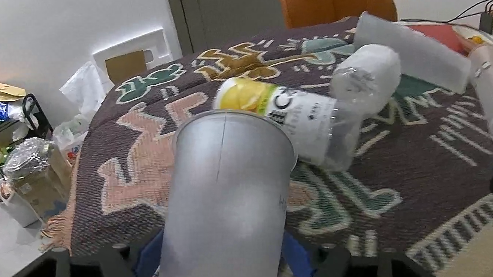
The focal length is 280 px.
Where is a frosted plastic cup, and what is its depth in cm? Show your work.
Position in the image: (234, 161)
Edges: (168, 210), (284, 222)
Apparent size = sqrt((284 - 168)^2 + (222 - 210)^2) = 117 px
Actual size ≈ 5.9 cm
Depth = focal length * actual size / apparent size = 280 * 5.9 / 117 = 14.1 cm
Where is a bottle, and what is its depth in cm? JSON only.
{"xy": [321, 125], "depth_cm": 20.4}
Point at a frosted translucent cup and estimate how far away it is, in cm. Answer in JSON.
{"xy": [427, 60], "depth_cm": 29.3}
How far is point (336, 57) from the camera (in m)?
0.40
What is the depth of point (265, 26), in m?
1.66
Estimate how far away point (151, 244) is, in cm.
11.5
